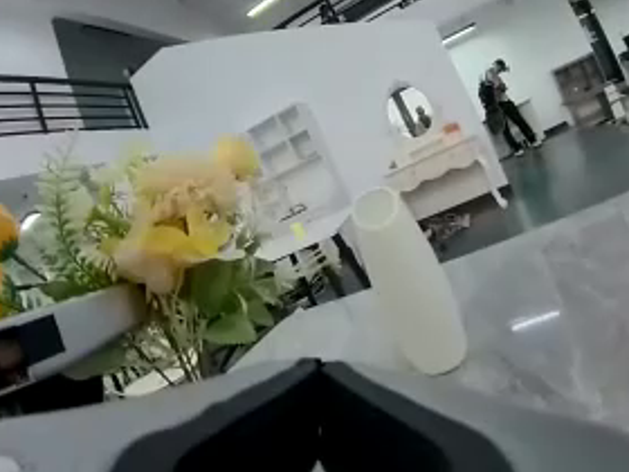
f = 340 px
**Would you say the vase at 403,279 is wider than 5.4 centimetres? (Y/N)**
Y

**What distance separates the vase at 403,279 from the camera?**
0.332 metres

